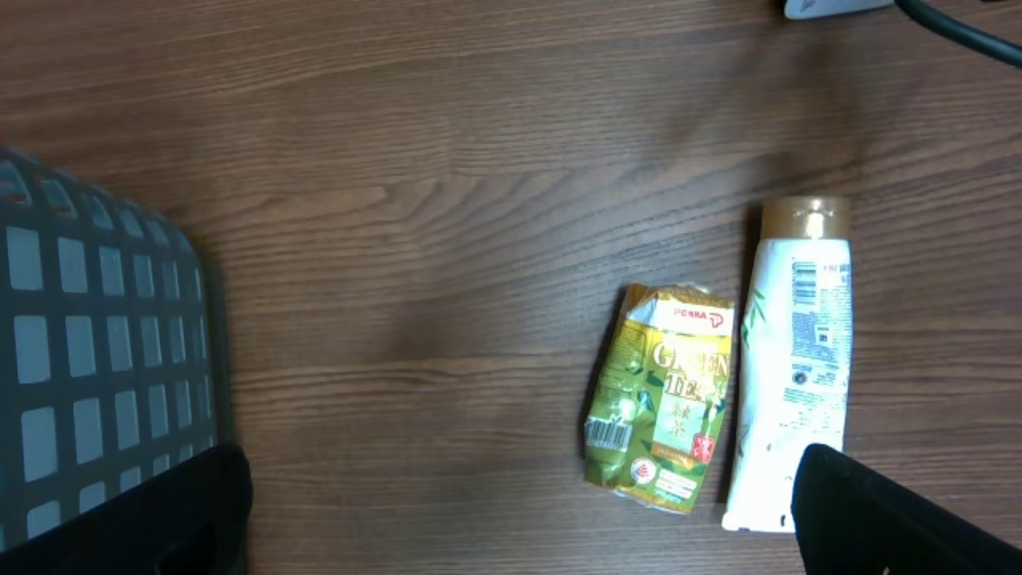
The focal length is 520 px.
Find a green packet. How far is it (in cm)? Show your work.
Pixel: (655, 420)
Opposite edges: (631, 497), (695, 287)
Span in pixels = sqrt((695 - 631)**2 + (497 - 287)**2) = 220 px
True span ~ 12.8 cm
Distance from the camera = focal length * true span / span in pixels = 520 * 12.8 / 220 = 30.3 cm
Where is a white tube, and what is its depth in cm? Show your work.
Pixel: (796, 325)
Opposite edges: (778, 530), (809, 198)
Span in pixels = sqrt((809 - 778)**2 + (530 - 198)**2) = 333 px
True span ~ 20.4 cm
Distance from the camera = focal length * true span / span in pixels = 520 * 20.4 / 333 = 31.9 cm
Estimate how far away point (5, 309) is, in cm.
18.9
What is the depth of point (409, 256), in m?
0.362
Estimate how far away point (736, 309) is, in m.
0.348
